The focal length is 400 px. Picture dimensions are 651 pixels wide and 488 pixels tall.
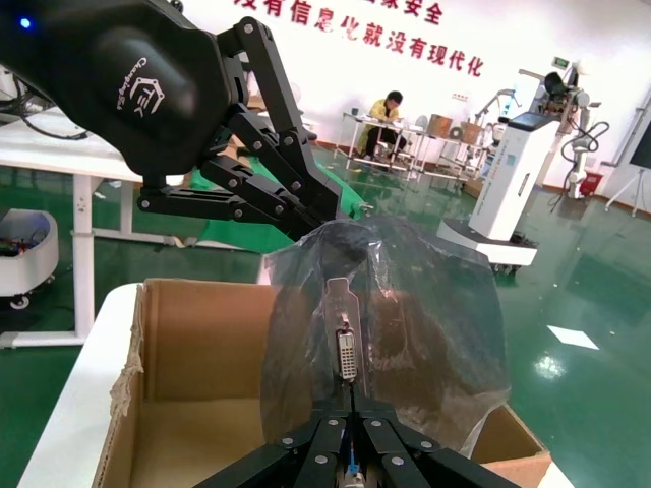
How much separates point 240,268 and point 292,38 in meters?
4.49

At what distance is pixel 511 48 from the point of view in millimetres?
6100

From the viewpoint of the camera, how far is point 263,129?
206 millimetres

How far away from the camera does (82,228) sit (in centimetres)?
125.2

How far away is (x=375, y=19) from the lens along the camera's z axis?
569.0 cm

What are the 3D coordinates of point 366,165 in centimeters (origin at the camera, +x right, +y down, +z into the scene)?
(58.4, -121.8, 597.4)

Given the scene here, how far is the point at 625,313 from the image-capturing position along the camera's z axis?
2950mm

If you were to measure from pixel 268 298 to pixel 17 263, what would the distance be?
143.6cm

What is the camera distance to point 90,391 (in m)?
0.46

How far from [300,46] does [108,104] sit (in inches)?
242.87

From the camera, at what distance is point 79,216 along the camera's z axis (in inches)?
48.54

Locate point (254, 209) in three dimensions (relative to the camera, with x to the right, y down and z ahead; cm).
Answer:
(-3.8, -1.9, 20.9)

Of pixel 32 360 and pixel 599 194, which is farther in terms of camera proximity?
pixel 599 194

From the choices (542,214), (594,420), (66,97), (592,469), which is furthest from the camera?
(542,214)

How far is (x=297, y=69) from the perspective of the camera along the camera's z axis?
5773mm

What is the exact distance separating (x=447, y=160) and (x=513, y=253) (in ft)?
10.58

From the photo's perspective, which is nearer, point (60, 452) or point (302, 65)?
point (60, 452)
